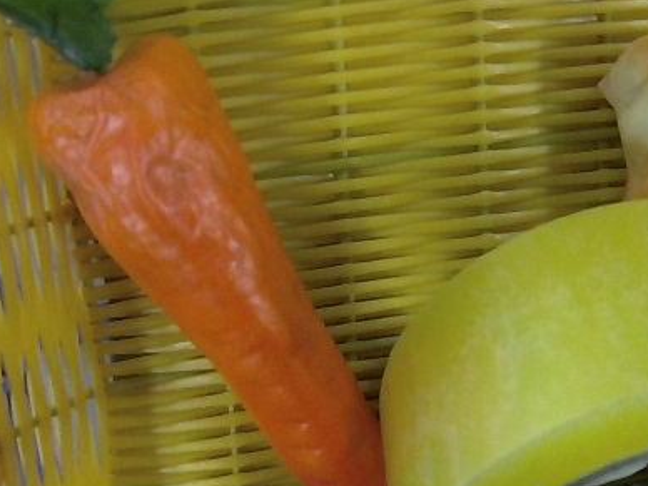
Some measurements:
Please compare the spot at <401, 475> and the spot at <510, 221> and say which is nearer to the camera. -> spot at <401, 475>
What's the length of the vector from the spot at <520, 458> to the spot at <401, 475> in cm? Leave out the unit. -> 3
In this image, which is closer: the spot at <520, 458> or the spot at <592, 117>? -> spot at <520, 458>
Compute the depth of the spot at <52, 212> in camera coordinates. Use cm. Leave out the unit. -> 19
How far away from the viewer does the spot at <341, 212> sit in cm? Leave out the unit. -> 19
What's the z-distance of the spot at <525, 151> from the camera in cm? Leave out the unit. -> 19
